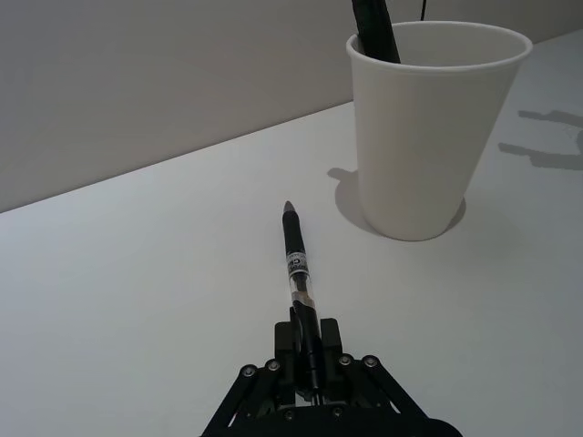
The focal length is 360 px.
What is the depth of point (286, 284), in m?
0.22
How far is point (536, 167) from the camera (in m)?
0.29
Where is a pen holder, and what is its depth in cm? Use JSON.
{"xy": [423, 136], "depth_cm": 17.5}
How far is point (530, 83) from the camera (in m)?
0.42
